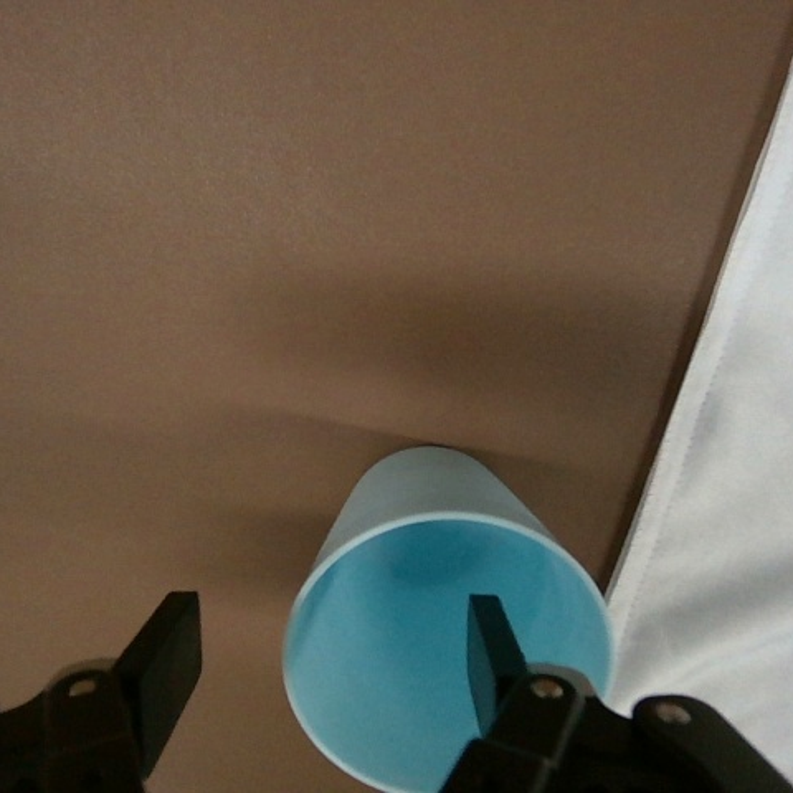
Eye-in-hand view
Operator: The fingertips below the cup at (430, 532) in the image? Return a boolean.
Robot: True
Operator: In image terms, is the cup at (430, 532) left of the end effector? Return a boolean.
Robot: False
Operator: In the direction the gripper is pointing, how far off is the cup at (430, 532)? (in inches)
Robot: 3
